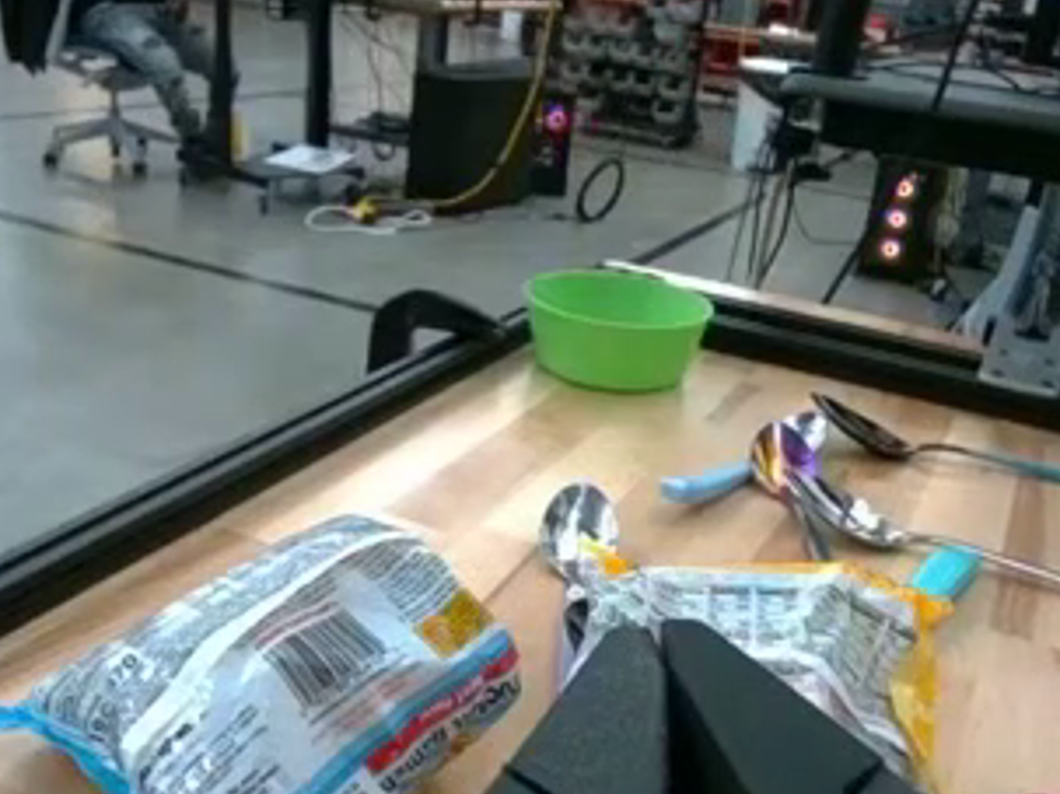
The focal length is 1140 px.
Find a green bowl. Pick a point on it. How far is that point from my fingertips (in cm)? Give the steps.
Where the fingertips would meet: pixel (650, 670), depth: about 11.0 cm
Green bowl: pixel (613, 327), depth: about 68.9 cm
Forward = object depth - fingertip depth = 68.9 - 11.0 = 57.9 cm
Right of the fingertips: about 3.2 cm
Down from the fingertips: about -10.7 cm
Total distance = sqrt(forward^2 + right^2 + down^2) = sqrt(57.9^2 + 3.2^2 + (-10.7)^2) = 59.0 cm
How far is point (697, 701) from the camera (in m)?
0.09
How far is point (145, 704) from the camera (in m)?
0.31
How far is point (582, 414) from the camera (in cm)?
66.2
